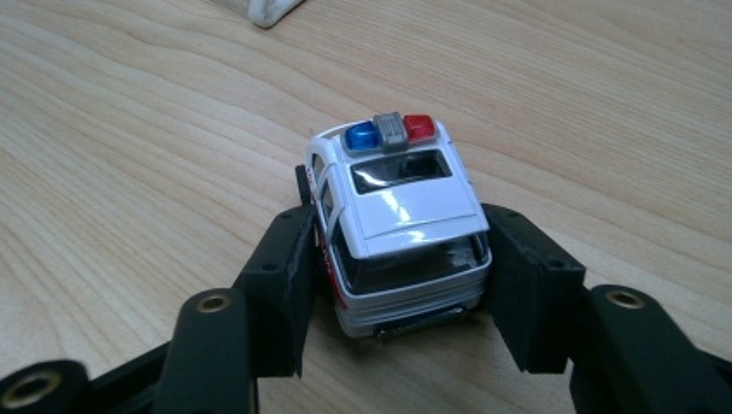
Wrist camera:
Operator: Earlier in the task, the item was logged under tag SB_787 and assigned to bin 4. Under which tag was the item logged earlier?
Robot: The item was logged under tag SB_787.
Operator: Can you measure the spot at pixel (x=532, y=285) to the toy police car at pixel (x=392, y=228)? A rough figure will do.
Robot: roughly 3cm
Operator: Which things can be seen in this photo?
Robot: Toy car, black gripper jaws, wood-grain surface, part of a whitish object
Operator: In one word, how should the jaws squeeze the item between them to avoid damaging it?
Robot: Gently
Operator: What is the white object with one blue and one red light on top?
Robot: A toy police car
